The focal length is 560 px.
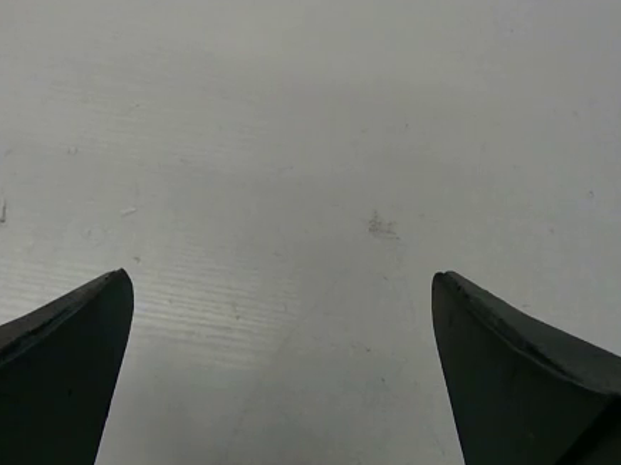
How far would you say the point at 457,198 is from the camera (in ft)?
1.064

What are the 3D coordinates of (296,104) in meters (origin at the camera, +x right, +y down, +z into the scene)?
(-0.008, -0.072, 0.314)

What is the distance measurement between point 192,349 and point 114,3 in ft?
0.631

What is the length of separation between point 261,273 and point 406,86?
0.143 meters

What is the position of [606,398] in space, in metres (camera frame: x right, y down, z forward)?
(0.035, 0.020, 0.067)

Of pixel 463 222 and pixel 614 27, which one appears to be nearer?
pixel 463 222

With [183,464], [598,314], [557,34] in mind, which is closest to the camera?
[183,464]

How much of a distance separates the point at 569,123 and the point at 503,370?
0.302 m

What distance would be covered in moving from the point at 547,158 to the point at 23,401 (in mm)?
326

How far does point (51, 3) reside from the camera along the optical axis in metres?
0.294

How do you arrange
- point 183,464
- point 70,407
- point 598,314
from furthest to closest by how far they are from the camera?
point 598,314 → point 183,464 → point 70,407

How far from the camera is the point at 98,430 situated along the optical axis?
0.126m

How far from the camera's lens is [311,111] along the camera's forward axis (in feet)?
1.033

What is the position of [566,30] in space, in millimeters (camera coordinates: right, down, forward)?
(170, -135, 369)

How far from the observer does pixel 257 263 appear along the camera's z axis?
0.290m

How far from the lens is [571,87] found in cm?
36.0

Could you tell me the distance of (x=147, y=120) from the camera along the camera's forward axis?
0.960ft

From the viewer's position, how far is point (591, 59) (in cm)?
36.9

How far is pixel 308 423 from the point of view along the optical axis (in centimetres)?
27.8

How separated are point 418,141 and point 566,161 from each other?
9.9 centimetres

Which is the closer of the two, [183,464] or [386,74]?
[183,464]

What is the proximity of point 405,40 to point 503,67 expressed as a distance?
6.7 cm

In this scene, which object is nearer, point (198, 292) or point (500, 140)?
point (198, 292)
